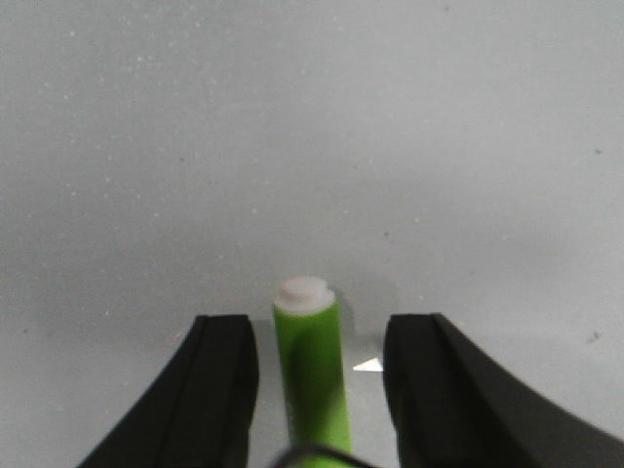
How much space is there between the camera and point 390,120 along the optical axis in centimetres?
11.6

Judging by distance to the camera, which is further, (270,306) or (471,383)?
(270,306)

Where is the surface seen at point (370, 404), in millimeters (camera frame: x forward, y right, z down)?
(129, 16, 49)

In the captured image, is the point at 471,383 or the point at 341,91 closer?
the point at 471,383

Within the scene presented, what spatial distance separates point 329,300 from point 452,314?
3.5 centimetres

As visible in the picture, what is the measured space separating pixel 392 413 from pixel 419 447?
26mm

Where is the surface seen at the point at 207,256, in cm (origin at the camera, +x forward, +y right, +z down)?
(12.2, -2.6, 0.9)

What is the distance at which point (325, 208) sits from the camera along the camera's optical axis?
4.72 inches

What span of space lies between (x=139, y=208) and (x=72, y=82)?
0.109ft

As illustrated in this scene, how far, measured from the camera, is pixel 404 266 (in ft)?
0.40

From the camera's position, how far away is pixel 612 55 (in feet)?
0.37

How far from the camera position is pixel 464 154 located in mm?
117

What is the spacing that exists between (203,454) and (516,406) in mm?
48

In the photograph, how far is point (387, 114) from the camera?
11.6cm

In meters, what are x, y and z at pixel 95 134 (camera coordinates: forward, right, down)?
(0.117, -0.052, -0.021)

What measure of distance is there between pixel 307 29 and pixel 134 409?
87 millimetres

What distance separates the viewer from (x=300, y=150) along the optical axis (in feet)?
0.39

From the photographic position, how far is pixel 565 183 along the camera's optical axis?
0.12 m

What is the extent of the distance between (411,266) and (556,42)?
6.3 cm

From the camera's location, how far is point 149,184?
0.390ft
